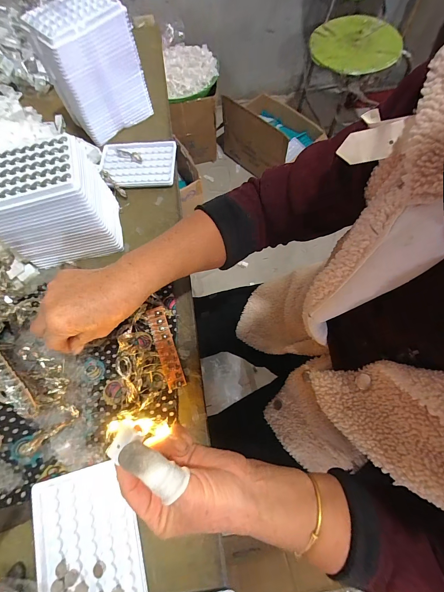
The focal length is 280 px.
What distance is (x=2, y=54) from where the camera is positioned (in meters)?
0.525

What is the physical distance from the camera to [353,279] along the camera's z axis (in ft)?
0.804

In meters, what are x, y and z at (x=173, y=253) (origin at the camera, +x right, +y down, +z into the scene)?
(-0.053, -0.047, 0.309)

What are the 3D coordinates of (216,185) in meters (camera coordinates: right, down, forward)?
(-0.028, -0.545, 1.378)

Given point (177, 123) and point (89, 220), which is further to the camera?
point (177, 123)

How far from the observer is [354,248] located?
236 millimetres

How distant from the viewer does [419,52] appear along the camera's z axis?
126.7 centimetres

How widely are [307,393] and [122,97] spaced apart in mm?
575

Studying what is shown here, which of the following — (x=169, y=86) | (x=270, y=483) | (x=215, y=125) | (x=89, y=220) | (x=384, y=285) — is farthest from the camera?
(x=215, y=125)

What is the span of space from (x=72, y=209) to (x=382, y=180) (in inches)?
13.29

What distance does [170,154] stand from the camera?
1.607ft

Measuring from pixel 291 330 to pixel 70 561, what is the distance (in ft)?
1.247

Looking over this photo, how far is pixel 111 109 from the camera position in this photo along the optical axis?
0.491 meters

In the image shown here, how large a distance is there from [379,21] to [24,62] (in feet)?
4.199

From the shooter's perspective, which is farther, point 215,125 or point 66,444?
point 215,125

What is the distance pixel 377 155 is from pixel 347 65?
1.128 metres

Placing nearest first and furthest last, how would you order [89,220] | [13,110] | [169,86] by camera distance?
[89,220], [13,110], [169,86]

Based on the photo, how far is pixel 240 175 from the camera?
4.664 feet

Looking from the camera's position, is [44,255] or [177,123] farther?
[177,123]

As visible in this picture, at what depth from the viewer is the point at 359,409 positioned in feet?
0.913

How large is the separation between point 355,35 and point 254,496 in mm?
1467

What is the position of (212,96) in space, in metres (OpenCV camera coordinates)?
(-0.039, -0.828, 1.165)

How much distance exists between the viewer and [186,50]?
118.6 cm
